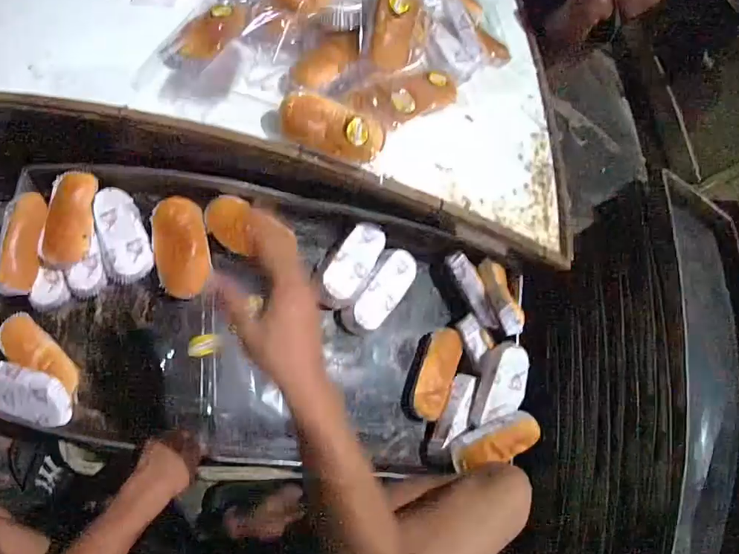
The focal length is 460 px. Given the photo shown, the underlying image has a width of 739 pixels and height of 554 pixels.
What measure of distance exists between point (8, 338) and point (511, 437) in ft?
2.389

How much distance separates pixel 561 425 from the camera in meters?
0.870

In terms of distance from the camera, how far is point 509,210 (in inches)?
28.34

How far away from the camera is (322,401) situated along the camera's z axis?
12.99 inches

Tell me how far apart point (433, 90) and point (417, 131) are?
0.076m

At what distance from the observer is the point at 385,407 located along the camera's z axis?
2.242 feet

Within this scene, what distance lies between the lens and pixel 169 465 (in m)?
0.424

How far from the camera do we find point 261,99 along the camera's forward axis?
594mm

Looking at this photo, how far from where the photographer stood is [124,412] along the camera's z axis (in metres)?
0.532

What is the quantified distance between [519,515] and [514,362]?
0.242 metres

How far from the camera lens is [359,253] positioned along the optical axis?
0.684 m

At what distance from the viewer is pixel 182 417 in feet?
1.820

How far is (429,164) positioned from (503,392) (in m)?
0.360

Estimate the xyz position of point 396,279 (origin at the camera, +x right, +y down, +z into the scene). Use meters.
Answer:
(0.041, 0.003, 0.701)

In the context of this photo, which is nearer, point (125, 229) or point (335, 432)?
point (335, 432)

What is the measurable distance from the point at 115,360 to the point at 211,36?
490 millimetres

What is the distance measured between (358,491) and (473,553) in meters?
0.282

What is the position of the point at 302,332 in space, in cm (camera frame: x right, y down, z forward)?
(-4.9, 4.1, 33.3)

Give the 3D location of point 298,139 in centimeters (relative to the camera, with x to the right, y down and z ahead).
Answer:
(-8.4, -17.9, 57.1)

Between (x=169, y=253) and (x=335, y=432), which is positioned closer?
(x=335, y=432)
